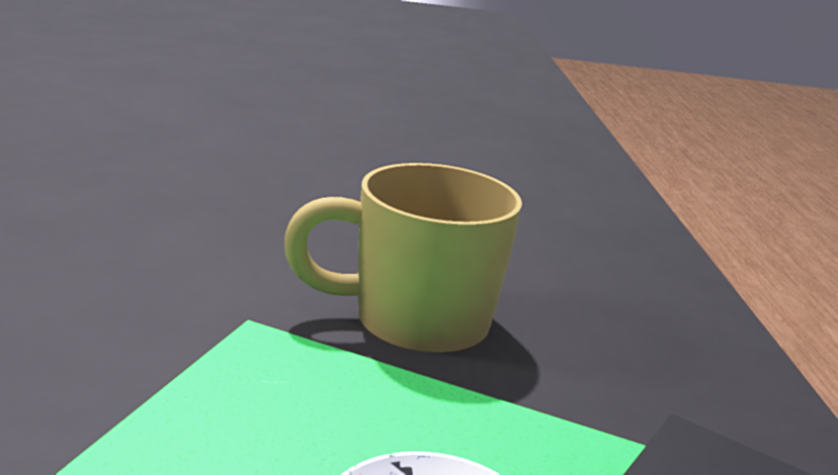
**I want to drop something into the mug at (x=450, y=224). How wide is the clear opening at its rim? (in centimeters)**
6.7 cm.

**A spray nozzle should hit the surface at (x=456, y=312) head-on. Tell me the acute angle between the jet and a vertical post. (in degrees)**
85°.

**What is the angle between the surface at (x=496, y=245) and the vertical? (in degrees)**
2°.

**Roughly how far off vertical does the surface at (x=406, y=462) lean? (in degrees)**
40°.

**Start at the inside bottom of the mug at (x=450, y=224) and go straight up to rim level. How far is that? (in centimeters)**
6.1 cm.

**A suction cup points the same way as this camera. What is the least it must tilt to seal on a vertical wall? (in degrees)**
24°.

